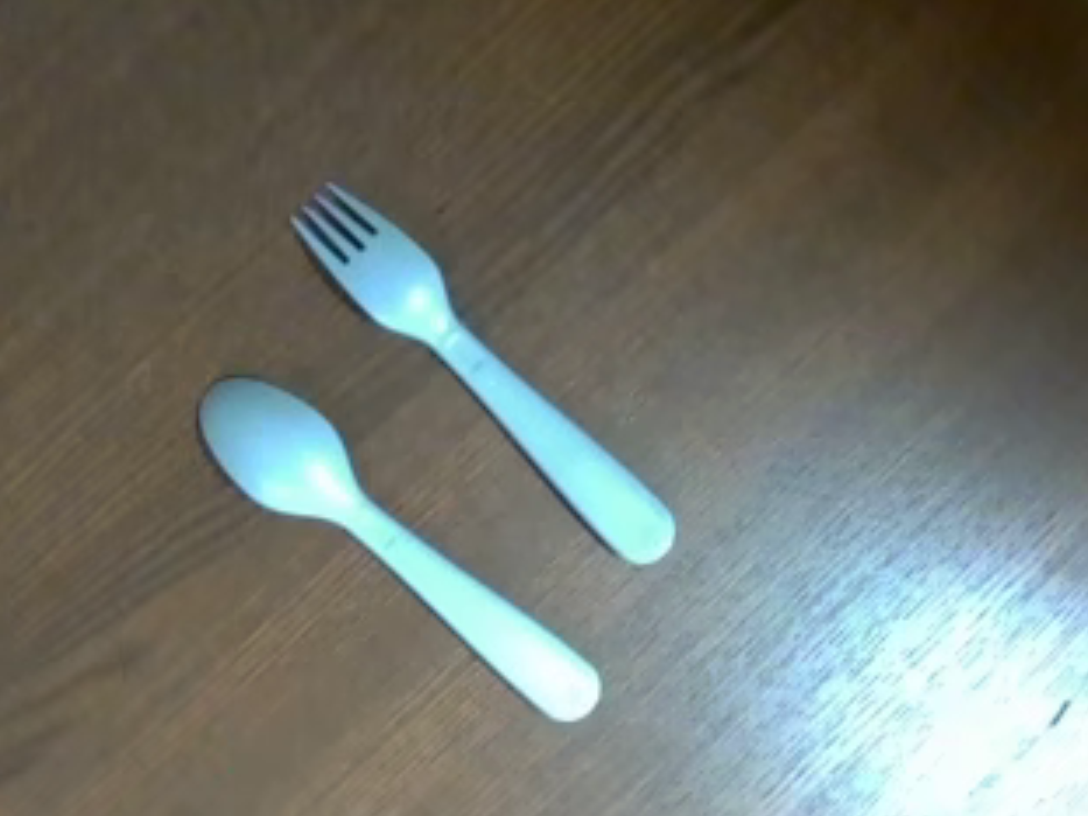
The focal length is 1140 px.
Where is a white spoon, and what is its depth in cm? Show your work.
Pixel: (274, 443)
Opposite edges: (204, 395), (599, 692)
Size in pixels = sqrt((599 - 204)^2 + (692 - 395)^2) = 494 px
Real size: about 16.0 cm
Depth = focal length * real size / size in pixels = 1140 * 16.0 / 494 = 36.9 cm
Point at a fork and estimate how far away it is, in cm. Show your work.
Pixel: (369, 257)
Opposite edges: (313, 202), (662, 551)
Size in pixels = sqrt((662 - 313)^2 + (551 - 202)^2) = 494 px
Real size: about 15.8 cm
Depth = focal length * real size / size in pixels = 1140 * 15.8 / 494 = 36.5 cm
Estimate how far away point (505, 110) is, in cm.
36.0
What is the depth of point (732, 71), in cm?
36.7
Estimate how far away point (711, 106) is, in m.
0.367
